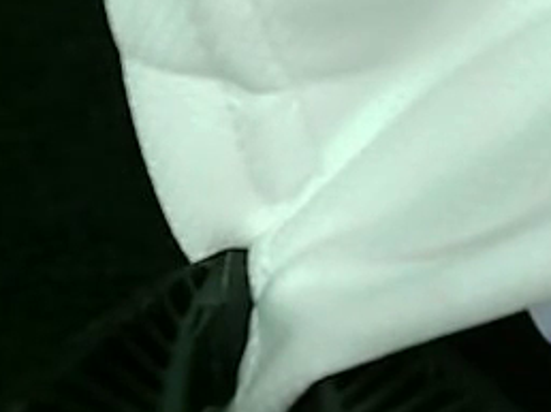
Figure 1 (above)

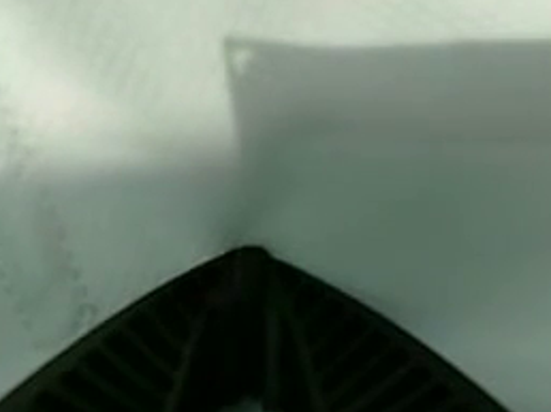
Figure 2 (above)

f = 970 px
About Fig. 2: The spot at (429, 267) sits 13.4 cm from the camera.
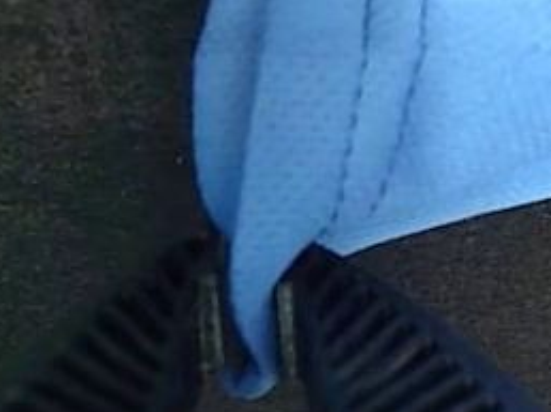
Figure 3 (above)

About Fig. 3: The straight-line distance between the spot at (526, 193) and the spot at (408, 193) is 2.2 cm.
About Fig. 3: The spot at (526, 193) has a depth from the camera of 15.9 cm.
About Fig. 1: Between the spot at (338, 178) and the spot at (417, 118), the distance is 1.3 cm.
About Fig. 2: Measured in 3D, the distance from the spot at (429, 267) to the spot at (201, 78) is 4.1 cm.
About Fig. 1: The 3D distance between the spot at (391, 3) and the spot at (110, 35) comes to 3.6 cm.
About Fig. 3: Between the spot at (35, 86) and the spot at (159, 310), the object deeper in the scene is the spot at (35, 86).
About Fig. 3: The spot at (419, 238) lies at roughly 19.3 cm from the camera.
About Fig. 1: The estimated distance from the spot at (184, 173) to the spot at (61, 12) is 2.6 cm.
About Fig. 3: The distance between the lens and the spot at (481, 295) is 20.9 cm.
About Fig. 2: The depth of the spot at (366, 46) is 12.0 cm.
